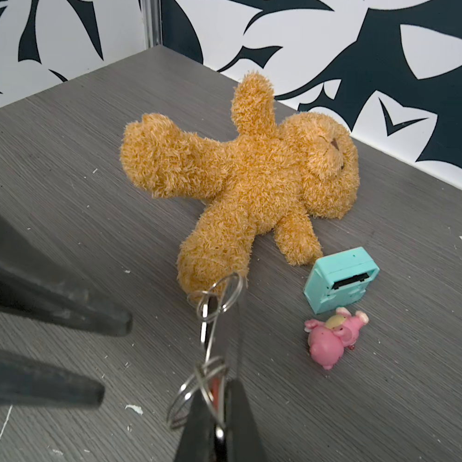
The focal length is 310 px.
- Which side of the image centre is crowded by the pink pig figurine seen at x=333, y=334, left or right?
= right
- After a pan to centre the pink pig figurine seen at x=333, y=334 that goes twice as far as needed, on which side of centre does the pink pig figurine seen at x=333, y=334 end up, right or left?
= left
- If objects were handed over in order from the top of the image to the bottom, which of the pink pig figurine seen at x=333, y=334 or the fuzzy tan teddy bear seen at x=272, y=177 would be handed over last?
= the pink pig figurine
